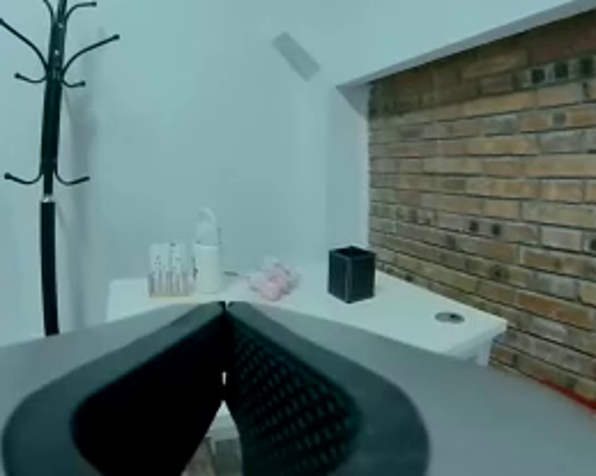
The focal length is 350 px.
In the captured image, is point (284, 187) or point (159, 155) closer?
point (159, 155)

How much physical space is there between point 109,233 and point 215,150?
50.9cm

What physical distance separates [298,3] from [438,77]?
2.117 feet

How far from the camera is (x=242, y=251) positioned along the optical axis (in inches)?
55.44

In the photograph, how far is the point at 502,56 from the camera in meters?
0.828

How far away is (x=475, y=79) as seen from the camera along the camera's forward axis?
0.924 m

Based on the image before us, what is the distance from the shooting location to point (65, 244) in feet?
3.622

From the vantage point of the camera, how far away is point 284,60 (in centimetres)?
132.9

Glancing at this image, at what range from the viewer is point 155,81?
1.118 m

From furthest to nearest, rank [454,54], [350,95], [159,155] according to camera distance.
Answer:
[350,95] > [159,155] > [454,54]

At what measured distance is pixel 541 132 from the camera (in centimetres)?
79.3

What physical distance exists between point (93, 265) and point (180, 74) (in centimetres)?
79.9

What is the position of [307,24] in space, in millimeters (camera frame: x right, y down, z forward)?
(64, -846, 1225)

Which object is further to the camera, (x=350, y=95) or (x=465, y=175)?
(x=350, y=95)

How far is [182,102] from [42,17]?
0.641m

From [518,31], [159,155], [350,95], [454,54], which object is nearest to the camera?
[518,31]

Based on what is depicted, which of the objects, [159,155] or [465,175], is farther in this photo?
[159,155]

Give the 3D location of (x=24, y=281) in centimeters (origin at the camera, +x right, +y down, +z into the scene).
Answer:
(-96.5, 21.7, 105.5)

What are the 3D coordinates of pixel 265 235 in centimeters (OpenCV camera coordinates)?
(-13.0, -0.7, 143.9)

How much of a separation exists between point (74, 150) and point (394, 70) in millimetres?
1161

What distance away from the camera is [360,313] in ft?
2.686

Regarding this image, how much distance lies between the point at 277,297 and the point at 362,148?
784 mm

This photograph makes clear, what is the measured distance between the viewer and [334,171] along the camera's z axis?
1.358 meters
